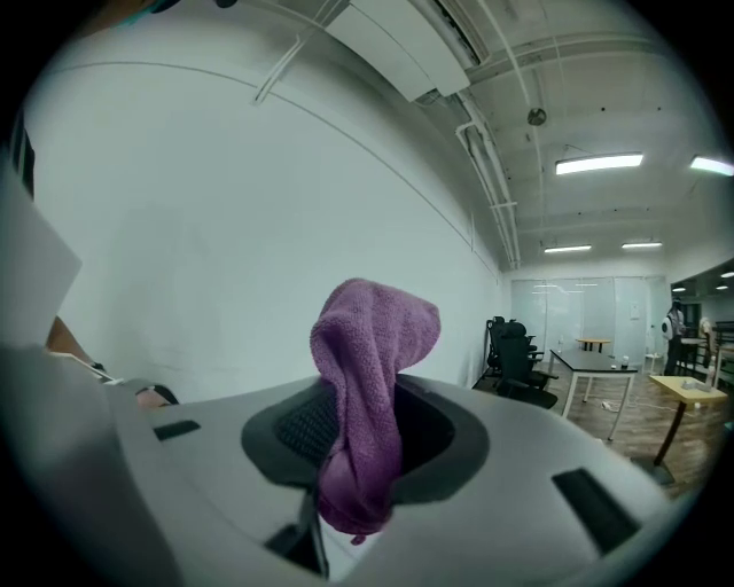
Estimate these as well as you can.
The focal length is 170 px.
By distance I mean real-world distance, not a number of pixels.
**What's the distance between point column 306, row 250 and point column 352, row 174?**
49.8 centimetres

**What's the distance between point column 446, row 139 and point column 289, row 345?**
269.3 centimetres

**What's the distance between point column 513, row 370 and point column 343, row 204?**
222.0 centimetres

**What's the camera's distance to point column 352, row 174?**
79.5 centimetres

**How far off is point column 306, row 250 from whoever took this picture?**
63.8 centimetres

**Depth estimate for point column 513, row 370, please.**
143.5 centimetres

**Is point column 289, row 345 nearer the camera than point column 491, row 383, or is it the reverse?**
Point column 289, row 345

